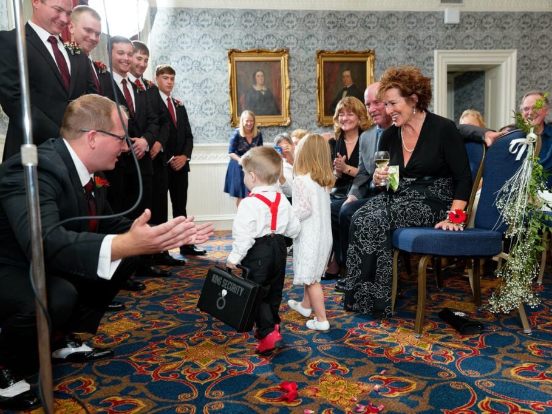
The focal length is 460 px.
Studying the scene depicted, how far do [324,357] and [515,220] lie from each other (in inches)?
51.2

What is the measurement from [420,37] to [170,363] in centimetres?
731

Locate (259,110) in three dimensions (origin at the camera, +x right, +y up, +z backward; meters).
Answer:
(-0.27, 1.59, -7.62)

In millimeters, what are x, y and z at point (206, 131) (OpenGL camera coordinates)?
(-1137, 1241, -7545)

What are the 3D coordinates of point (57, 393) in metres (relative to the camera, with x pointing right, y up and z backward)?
(-0.90, -0.77, -1.88)

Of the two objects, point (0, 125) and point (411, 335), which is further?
point (0, 125)

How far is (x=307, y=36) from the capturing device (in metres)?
7.64

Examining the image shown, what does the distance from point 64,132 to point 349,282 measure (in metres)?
1.90

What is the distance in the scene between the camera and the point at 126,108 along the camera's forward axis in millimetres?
3798

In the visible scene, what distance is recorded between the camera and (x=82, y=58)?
3060 millimetres

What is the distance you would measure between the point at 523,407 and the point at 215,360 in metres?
1.30

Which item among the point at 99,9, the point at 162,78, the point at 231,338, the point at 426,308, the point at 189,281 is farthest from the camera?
the point at 99,9

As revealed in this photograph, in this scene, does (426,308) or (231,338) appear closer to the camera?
(231,338)

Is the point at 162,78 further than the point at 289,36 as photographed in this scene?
No

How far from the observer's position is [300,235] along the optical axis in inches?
111

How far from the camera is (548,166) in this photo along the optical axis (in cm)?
414

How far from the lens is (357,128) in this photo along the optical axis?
4206 mm

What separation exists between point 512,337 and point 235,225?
157 cm

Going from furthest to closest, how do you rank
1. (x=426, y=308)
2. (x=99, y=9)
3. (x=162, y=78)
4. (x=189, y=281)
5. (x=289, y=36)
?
(x=289, y=36), (x=99, y=9), (x=162, y=78), (x=189, y=281), (x=426, y=308)

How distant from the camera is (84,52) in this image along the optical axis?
315 centimetres

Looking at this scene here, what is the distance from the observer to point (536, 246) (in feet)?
8.47

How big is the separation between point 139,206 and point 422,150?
2336mm

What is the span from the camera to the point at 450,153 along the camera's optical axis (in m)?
2.93
